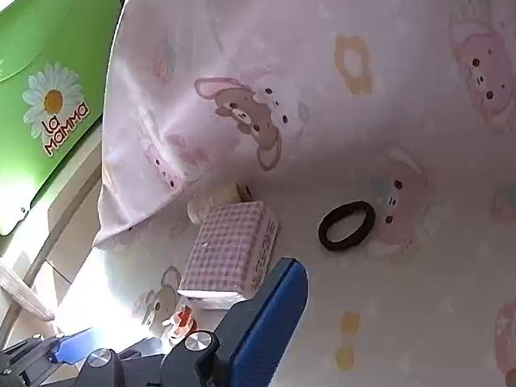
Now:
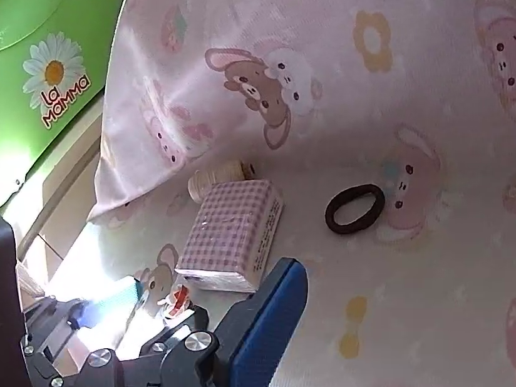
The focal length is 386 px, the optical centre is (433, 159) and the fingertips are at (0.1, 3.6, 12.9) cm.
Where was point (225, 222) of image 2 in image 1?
[223, 244]
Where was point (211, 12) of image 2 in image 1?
[198, 43]
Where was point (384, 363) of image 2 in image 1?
[377, 374]
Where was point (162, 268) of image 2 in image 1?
[166, 290]
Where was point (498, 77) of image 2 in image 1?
[476, 92]
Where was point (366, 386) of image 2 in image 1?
out of view
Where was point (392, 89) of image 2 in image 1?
[375, 109]
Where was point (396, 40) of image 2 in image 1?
[375, 61]
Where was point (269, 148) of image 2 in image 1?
[263, 170]
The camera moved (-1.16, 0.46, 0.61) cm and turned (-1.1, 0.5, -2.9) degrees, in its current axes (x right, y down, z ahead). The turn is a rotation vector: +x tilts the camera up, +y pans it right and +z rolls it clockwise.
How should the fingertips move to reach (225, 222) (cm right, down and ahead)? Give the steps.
In image 1: (223, 244)
Lens distortion: too large to triangulate
Depth by eye ≈ 21.2 cm
Right of the camera ≈ -12.9 cm
Down from the camera ≈ 3.9 cm
From the fingertips = (right, down, depth) - fingertips = (-12.9, 3.9, 21.2) - (0.1, 3.6, 12.9) = (-13.0, 0.3, 8.3) cm
Would closing now pinch that exact spot? no
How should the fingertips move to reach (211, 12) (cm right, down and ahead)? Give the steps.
In image 1: (198, 43)
Lens distortion: too large to triangulate
Depth by eye ≈ 19.3 cm
Right of the camera ≈ -13.4 cm
Down from the camera ≈ -8.9 cm
From the fingertips = (right, down, depth) - fingertips = (-13.4, -8.9, 19.3) - (0.1, 3.6, 12.9) = (-13.5, -12.5, 6.4) cm
Would closing now pinch that exact spot? no
